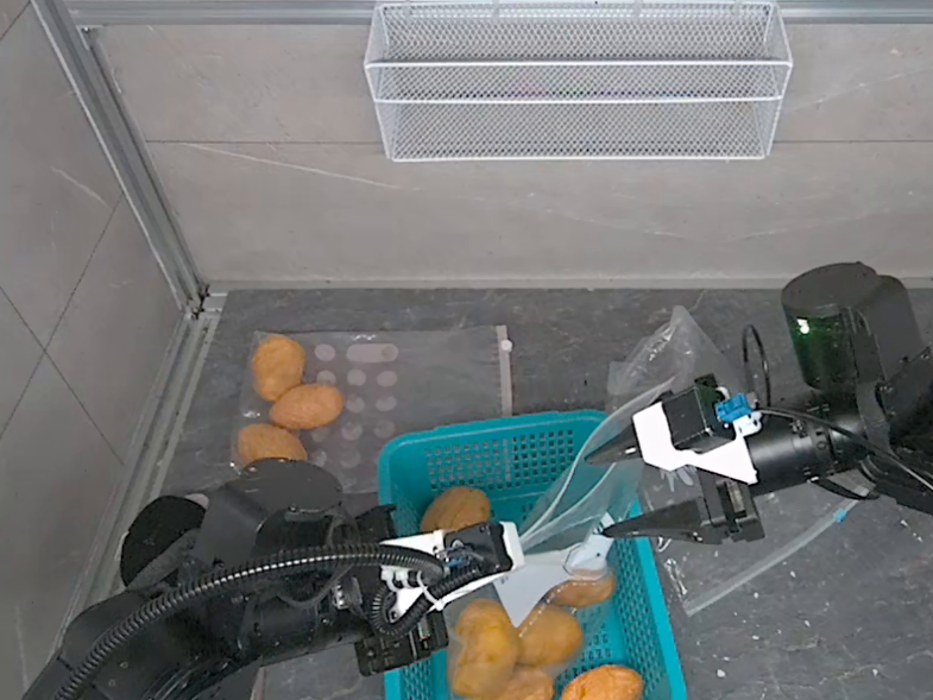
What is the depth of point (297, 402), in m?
1.046
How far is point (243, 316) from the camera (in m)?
1.206
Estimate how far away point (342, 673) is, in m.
0.888
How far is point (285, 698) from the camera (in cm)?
87.0
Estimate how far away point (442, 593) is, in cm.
49.6
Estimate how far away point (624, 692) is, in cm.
81.3
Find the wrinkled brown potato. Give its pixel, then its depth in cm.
(279, 359), 108.5 cm
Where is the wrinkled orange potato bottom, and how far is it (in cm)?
(601, 697), 80.9 cm
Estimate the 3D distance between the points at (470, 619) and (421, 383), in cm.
39.7
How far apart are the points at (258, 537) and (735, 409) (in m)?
0.260
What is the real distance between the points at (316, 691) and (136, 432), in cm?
47.8
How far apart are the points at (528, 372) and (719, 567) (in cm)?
35.5
